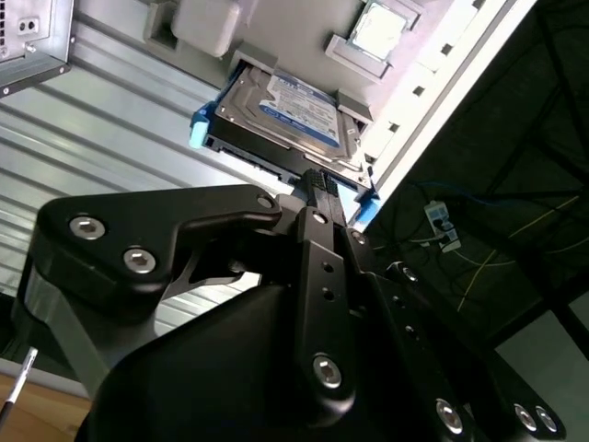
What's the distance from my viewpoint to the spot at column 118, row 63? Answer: Roughly 33.4 centimetres.
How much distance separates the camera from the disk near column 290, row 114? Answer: Roughly 24.4 centimetres.
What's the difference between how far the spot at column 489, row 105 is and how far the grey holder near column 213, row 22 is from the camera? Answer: Roughly 93.8 centimetres.
